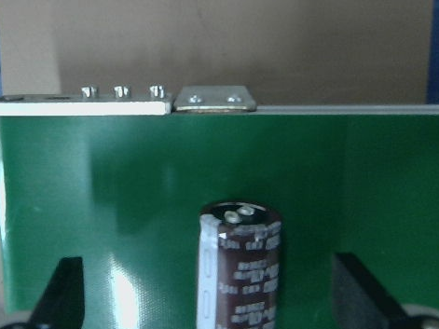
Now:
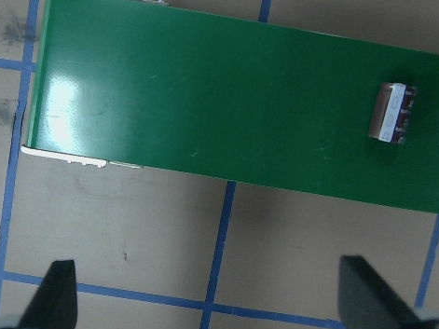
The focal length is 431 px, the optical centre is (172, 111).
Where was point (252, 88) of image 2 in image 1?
out of view
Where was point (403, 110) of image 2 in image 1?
out of view
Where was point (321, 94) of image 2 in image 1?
out of view
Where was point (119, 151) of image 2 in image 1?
out of view
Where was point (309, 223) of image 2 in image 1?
out of view
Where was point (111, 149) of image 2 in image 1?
out of view
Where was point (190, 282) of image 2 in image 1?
out of view
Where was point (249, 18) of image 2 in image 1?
[410, 68]
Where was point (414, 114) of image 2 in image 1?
out of view
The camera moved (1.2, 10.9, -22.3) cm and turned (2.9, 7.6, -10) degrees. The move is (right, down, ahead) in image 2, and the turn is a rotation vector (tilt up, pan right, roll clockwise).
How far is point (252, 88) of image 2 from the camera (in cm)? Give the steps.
Match in image 1: out of view, so can't triangulate
Depth by eye ≈ 40.4 cm
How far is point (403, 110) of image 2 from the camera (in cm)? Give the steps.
Match in image 1: out of view, so can't triangulate
Depth by eye ≈ 38.9 cm
